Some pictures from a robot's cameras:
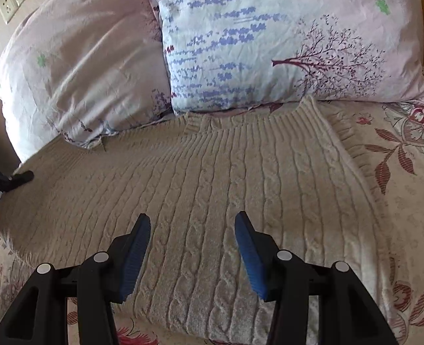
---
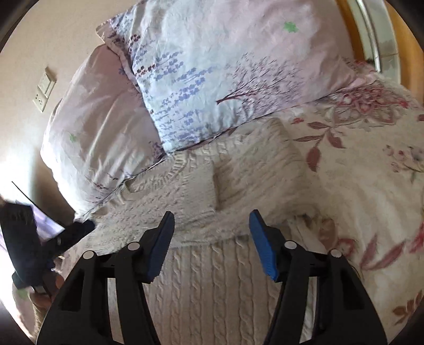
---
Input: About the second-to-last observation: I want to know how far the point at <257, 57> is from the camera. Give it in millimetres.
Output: 195 mm
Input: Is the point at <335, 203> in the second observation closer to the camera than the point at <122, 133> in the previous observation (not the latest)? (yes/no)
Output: Yes
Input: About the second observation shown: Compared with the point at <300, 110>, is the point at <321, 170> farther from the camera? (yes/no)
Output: No
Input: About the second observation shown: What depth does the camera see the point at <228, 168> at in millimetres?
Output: 220 mm
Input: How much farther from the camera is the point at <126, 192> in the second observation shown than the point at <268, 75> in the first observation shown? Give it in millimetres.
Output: 155 mm
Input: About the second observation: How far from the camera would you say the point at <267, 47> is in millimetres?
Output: 173 mm
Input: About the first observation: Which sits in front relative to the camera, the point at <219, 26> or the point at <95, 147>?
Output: The point at <219, 26>
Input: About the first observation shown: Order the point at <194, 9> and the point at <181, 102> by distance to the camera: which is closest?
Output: The point at <194, 9>
